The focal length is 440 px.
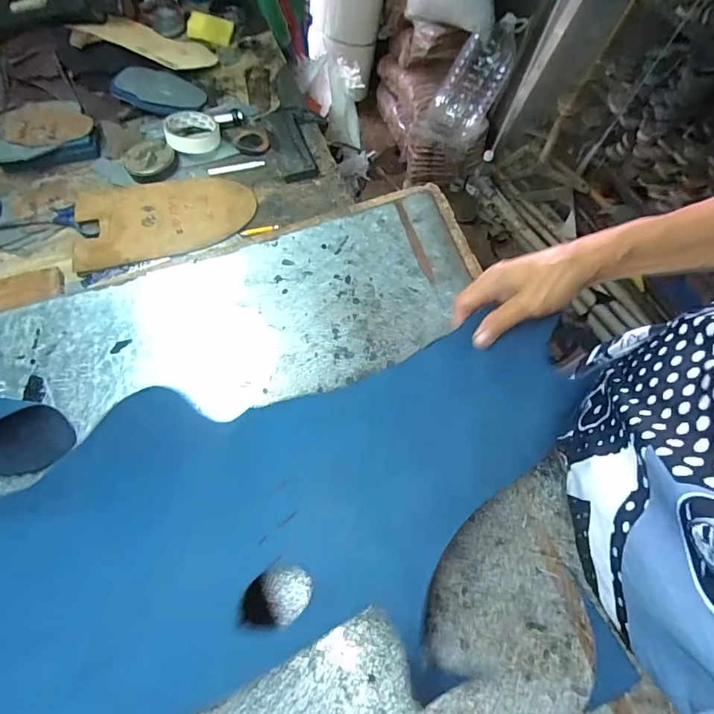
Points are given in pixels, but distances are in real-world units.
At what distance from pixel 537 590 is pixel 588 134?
1752mm

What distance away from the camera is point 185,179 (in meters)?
0.690

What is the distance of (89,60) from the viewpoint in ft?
2.587

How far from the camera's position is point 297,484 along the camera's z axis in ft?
1.326

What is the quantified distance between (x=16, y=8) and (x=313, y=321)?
80.8cm

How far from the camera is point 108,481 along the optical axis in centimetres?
42.0

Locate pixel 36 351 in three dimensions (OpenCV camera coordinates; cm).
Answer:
(-39.9, -0.7, 55.0)

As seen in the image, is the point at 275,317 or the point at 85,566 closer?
the point at 85,566

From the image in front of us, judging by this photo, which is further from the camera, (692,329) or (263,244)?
(263,244)

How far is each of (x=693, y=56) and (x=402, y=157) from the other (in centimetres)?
99.9

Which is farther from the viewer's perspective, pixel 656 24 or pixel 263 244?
pixel 656 24

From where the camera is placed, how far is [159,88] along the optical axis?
0.801 m

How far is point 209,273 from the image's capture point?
0.591m

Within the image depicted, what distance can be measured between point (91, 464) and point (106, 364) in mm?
153

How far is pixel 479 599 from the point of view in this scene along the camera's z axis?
0.414 meters

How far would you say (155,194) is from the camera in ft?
2.207

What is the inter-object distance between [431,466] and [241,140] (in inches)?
24.10

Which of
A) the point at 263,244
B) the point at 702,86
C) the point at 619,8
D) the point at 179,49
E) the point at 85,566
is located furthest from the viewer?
the point at 619,8

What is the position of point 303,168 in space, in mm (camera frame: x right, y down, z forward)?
(-82, -292, 683)

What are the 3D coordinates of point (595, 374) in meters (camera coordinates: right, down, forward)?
(0.241, 0.018, 0.446)

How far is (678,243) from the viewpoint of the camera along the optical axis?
370mm

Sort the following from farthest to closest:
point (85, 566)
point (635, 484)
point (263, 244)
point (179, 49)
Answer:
1. point (179, 49)
2. point (263, 244)
3. point (85, 566)
4. point (635, 484)

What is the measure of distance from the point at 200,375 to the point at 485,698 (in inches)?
16.98
